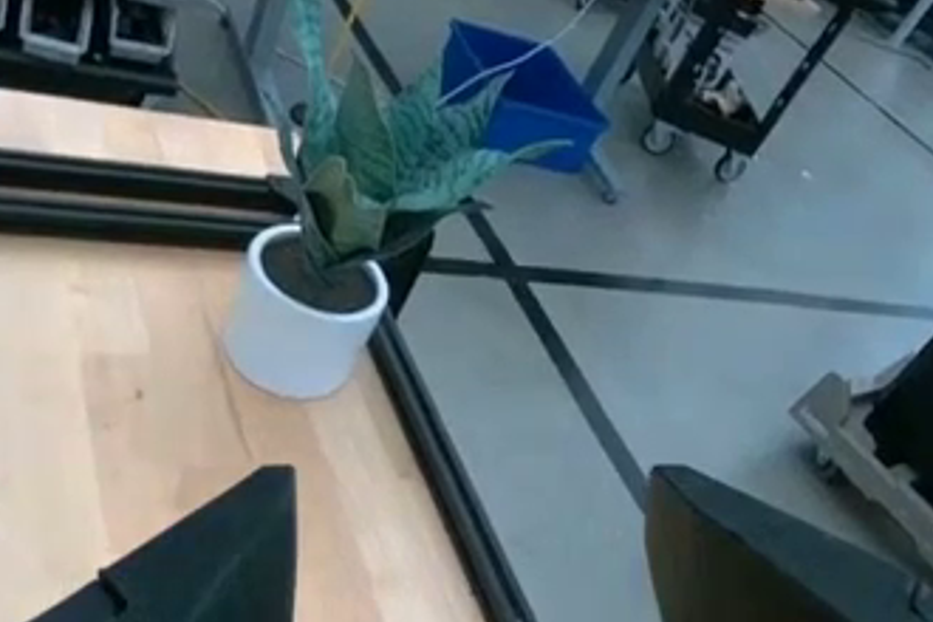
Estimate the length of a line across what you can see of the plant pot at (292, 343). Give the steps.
Real size ≈ 8.7 cm
Opposite edges: (242, 287), (362, 350)
Size in pixels = sqrt((362 - 242)^2 + (350 - 287)^2) = 136 px
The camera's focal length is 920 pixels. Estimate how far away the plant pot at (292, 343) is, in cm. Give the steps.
Depth = focal length * real size / size in pixels = 920 * 8.7 / 136 = 58.9 cm
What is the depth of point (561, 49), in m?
3.588
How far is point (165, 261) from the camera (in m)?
0.660
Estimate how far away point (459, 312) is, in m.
2.233
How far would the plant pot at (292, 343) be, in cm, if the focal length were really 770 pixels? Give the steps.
Depth = focal length * real size / size in pixels = 770 * 8.7 / 136 = 49.3 cm
